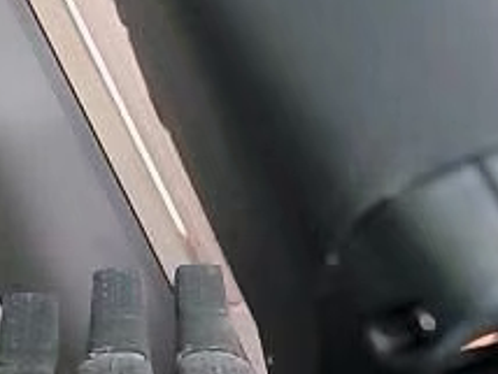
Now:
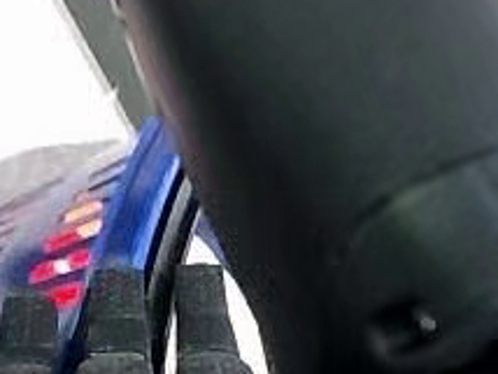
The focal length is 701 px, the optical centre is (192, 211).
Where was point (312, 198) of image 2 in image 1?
on the gripper
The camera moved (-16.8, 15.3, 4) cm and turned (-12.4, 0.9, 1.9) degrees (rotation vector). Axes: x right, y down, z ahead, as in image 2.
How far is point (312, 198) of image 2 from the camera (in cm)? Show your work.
In image 1: it moves with the camera, so can't triangulate
Depth by eye ≈ 5.9 cm
